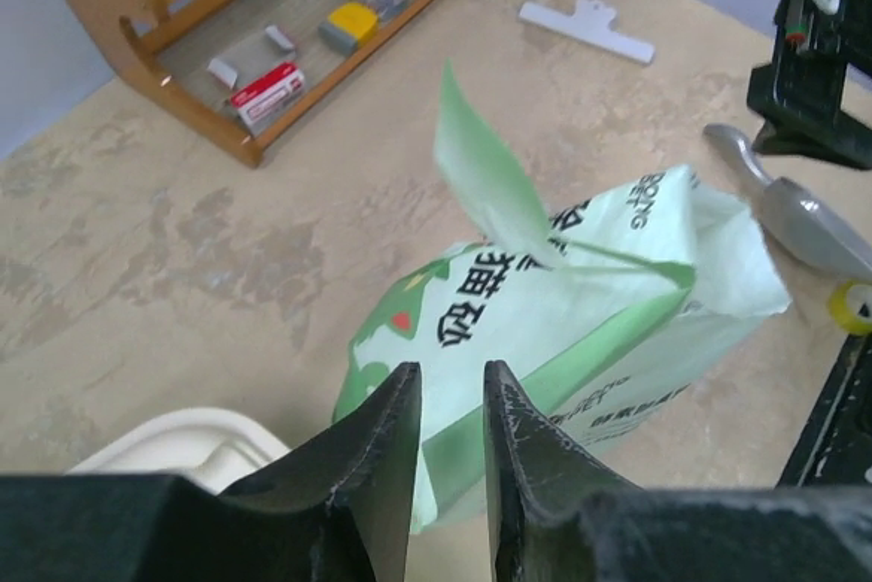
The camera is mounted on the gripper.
Which side would I find the metal scoop on relative to my fingers, left or right?
right
How much lateral travel brings the tool tip in line with the light green printed bag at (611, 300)?
2.6 inches to the right
remaining fingertip advance to the light green printed bag?
3.3 inches
Along the gripper's forward direction, how far do the fingertips have left to the metal scoop?
10.8 inches
